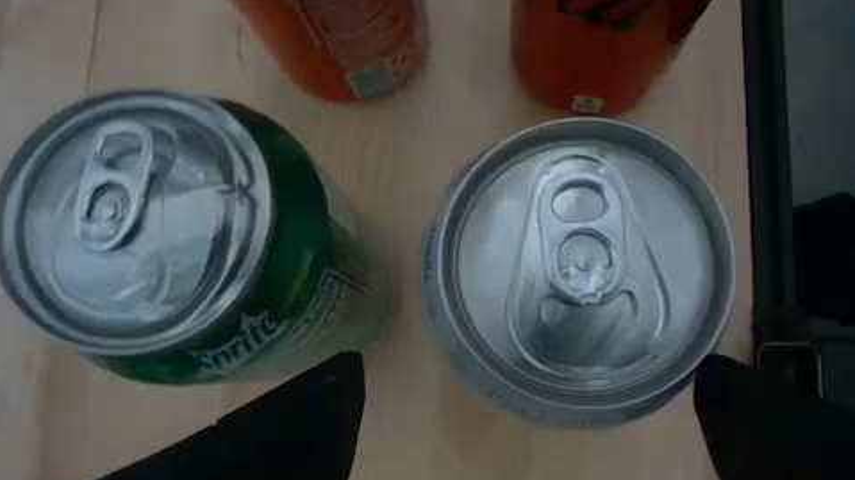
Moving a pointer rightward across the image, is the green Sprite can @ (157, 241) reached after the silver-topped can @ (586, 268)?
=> No.
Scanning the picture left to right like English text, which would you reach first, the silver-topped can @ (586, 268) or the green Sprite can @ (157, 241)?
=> The green Sprite can.
